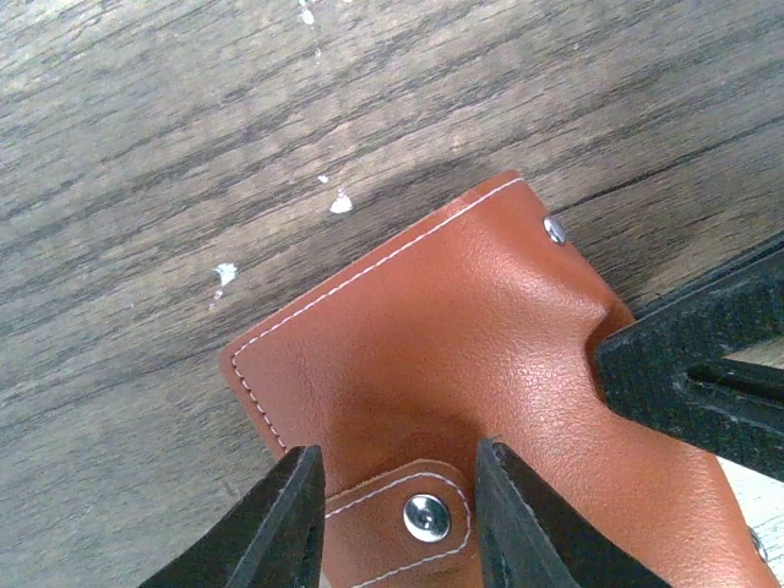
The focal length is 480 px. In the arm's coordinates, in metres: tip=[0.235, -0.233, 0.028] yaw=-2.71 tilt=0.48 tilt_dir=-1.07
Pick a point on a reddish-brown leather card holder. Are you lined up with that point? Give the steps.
Reddish-brown leather card holder: pixel (456, 337)
Where the gripper would land: (400, 471)
Offset right in the picture ≈ 0.012 m
Offset up in the picture ≈ 0.026 m
Picture right, in the arm's axes = (cos(yaw), sin(yaw)) = (cos(-2.71), sin(-2.71)) = (-0.908, -0.418)
Picture up, in the arm's axes = (-sin(yaw), cos(yaw)) = (0.418, -0.908)
Move = offset right × picture right + offset up × picture up = 0.012 × (-0.908, -0.418) + 0.026 × (0.418, -0.908) = (0.000, -0.029) m
Target = tip + move = (0.235, -0.233) + (0.000, -0.029) = (0.235, -0.262) m
Length of the move = √(0.000² + (-0.029)²) = 0.029 m
Lined up (within 0.02 m)? 0.029 ≥ 0.02, so no
